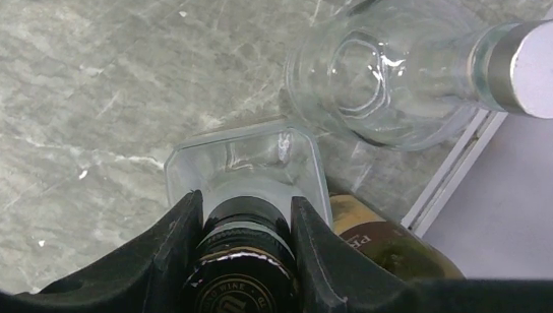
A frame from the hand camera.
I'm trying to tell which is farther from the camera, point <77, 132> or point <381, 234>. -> It would be point <77, 132>.
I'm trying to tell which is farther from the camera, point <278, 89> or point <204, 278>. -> It would be point <278, 89>.
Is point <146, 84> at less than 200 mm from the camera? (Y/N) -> N
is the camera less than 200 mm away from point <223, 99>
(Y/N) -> N
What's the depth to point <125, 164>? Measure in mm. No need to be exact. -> It's 361 mm away.
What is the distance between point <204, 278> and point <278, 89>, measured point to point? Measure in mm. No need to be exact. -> Roughly 307 mm.
